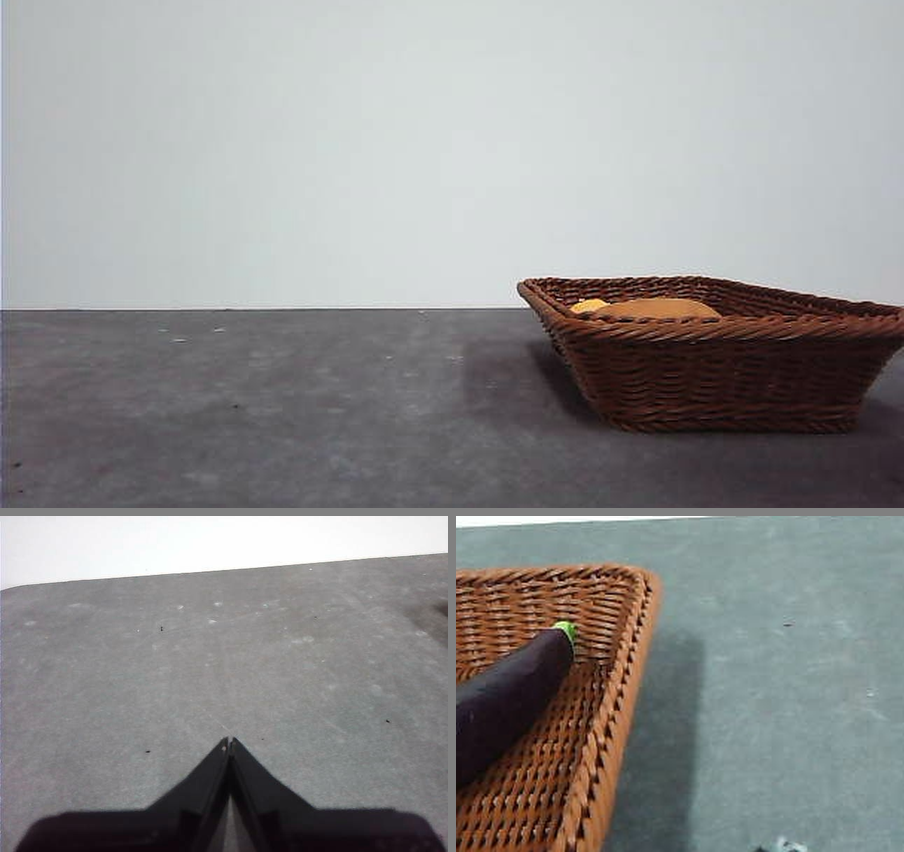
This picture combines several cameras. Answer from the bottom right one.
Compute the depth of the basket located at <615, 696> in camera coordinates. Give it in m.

The camera is 0.292 m from the basket located at <615, 696>.

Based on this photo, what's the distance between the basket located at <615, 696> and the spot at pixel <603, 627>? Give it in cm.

approx 14.2 cm

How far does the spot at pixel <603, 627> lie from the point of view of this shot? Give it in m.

About 0.427 m.

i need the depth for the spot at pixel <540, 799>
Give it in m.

0.323 m, roughly.

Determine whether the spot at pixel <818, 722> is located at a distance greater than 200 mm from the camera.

yes

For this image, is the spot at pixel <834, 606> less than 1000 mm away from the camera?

yes

